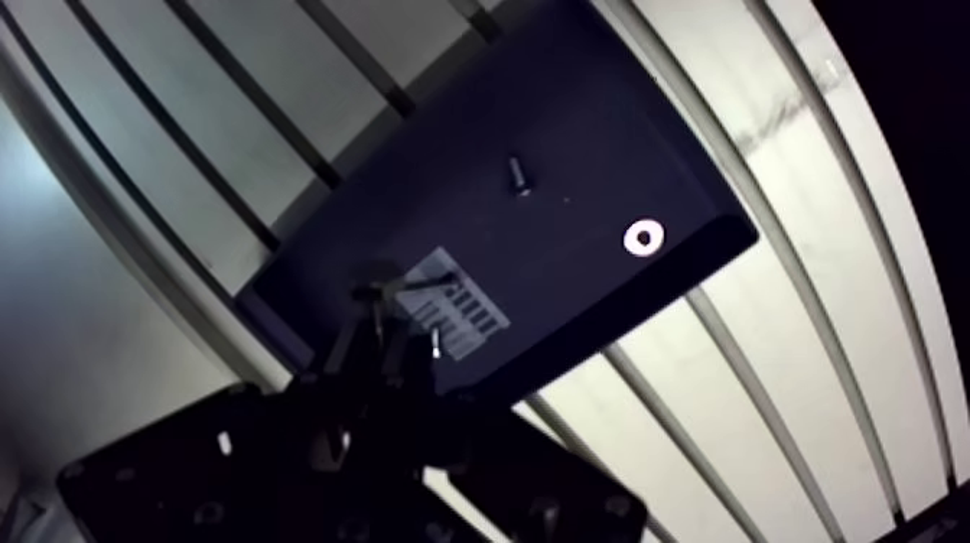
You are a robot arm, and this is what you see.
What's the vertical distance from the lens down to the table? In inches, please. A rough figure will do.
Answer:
9
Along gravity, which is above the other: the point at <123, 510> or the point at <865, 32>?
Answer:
point at <123, 510>
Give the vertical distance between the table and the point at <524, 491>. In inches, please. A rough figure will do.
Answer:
6
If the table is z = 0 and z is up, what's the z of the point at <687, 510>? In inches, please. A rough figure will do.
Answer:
0
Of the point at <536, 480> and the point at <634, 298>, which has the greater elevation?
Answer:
point at <536, 480>
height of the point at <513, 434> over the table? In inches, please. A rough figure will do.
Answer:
6
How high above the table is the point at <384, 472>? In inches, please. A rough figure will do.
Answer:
6
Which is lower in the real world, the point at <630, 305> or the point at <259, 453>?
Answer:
point at <630, 305>
